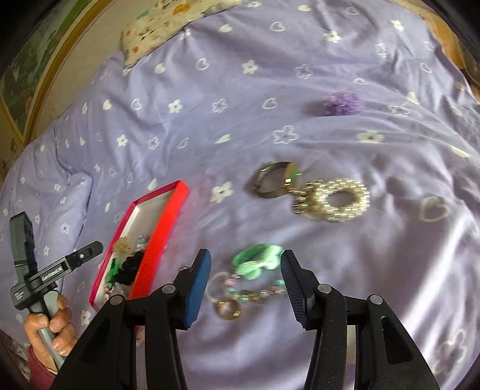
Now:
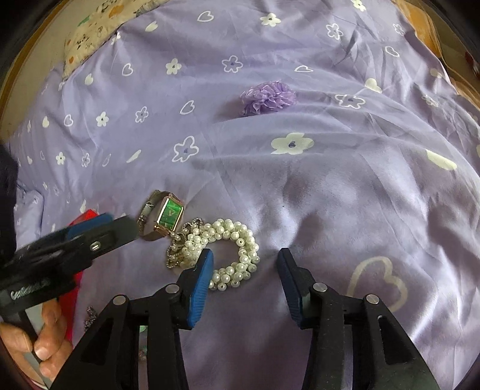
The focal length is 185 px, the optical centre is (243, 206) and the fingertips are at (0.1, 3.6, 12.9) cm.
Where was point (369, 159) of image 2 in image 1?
[420, 148]
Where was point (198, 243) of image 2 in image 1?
[326, 193]
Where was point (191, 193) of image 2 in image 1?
[306, 164]
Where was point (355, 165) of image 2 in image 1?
[412, 151]
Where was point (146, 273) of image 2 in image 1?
[272, 221]
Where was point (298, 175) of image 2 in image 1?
[382, 154]
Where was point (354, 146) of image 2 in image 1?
[409, 141]
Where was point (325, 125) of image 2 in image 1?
[388, 127]
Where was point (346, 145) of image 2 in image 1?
[405, 140]
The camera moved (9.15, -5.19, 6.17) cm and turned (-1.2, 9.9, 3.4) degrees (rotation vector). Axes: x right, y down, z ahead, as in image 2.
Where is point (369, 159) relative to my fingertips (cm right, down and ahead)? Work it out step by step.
Same point in image 1: (420, 148)
Lens distortion: too large to triangulate
Depth by eye ≈ 11.5 cm
Right of the camera ≈ 9.7 cm
Down from the camera ≈ -3.6 cm
From the fingertips = (right, down, depth) − fingertips = (9.7, -3.6, 11.5) − (0.1, 3.6, 12.9) = (9.6, -7.2, -1.4) cm
If I closed now, would that point be between the fingertips? no
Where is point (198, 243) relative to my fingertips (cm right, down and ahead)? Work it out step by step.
Same point in image 1: (326, 193)
Lens distortion: too large to triangulate
Depth by eye ≈ 14.2 cm
Right of the camera ≈ -3.6 cm
Down from the camera ≈ 3.0 cm
From the fingertips = (right, down, depth) − fingertips = (-3.6, 3.0, 14.2) − (0.1, 3.6, 12.9) = (-3.7, -0.6, 1.3) cm
If I closed now, would that point be between the fingertips? maybe
